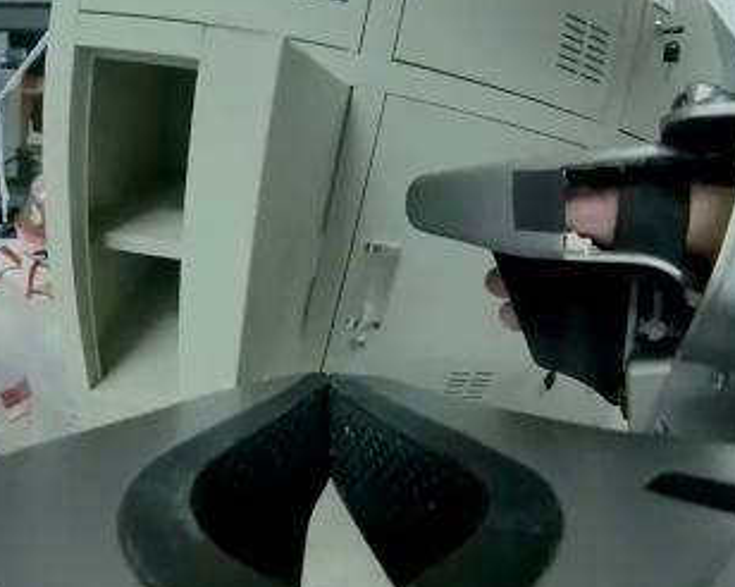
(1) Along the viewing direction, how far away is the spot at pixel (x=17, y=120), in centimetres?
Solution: ~91 centimetres
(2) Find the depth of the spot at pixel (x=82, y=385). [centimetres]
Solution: ~40 centimetres
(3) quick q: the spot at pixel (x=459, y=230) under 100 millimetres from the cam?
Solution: No
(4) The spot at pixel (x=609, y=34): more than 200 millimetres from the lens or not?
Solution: Yes
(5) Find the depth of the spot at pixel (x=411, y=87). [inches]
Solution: ~11 inches
